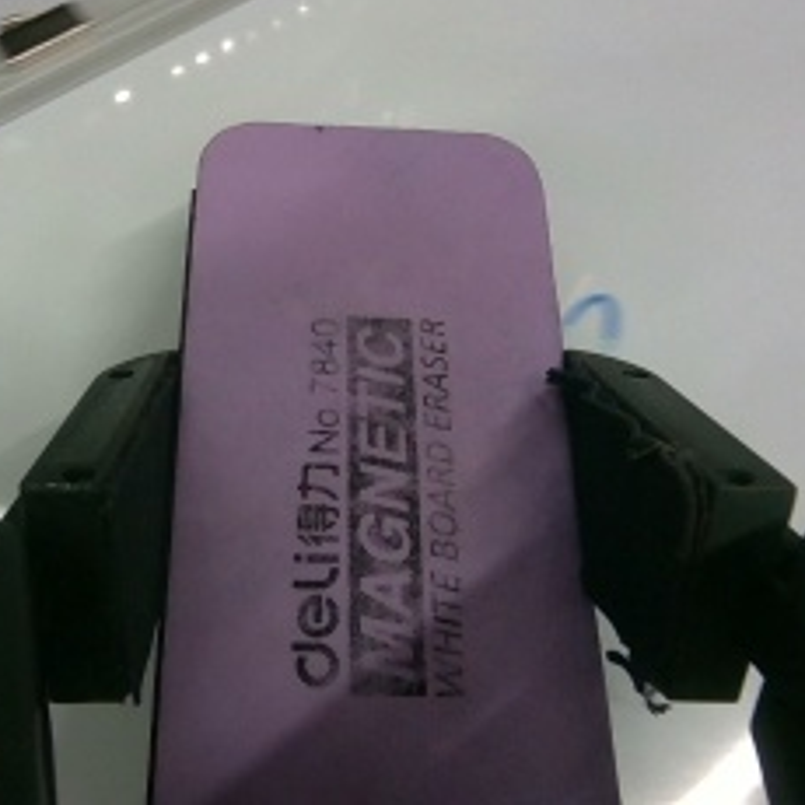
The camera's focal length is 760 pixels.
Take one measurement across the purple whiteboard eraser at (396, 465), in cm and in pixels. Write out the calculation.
Physical size ≈ 4.4 cm
Edge pixels: (180, 465), (568, 465)
Size in the image = 568 - 180 = 388 px
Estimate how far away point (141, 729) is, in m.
0.109
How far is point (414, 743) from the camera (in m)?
0.075
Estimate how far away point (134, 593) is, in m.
0.073
